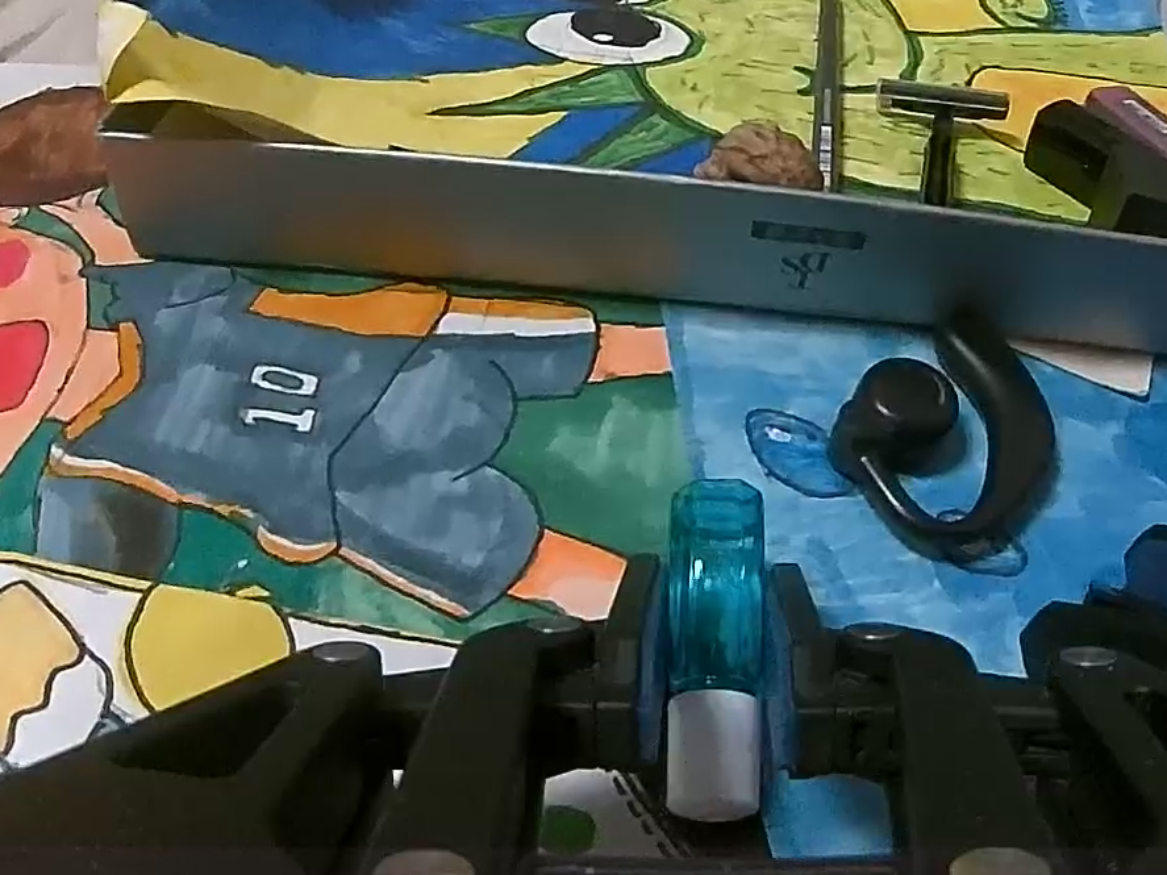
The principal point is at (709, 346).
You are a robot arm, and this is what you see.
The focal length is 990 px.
In mm, what is the displacement from the camera's optical center to the black ear-hook earpiece? Use the axes x right, y down, z forward.
(36, 12, 190)
